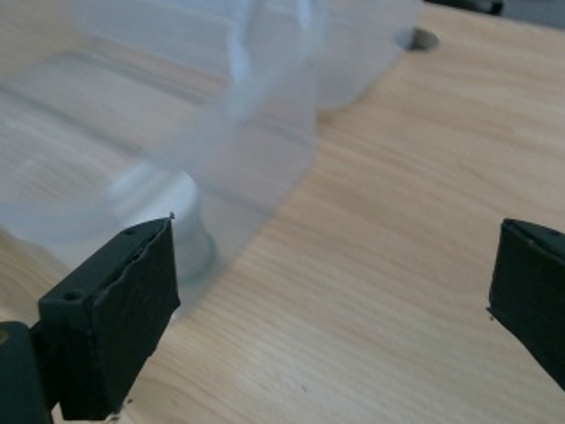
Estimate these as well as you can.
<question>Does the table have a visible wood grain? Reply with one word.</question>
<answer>Yes</answer>
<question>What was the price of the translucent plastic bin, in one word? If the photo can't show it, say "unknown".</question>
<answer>Unknown</answer>
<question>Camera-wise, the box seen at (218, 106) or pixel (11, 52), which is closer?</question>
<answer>box seen at (218, 106)</answer>
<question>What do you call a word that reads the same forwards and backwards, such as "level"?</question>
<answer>A palindrome</answer>
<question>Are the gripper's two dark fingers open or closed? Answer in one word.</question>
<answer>Open</answer>
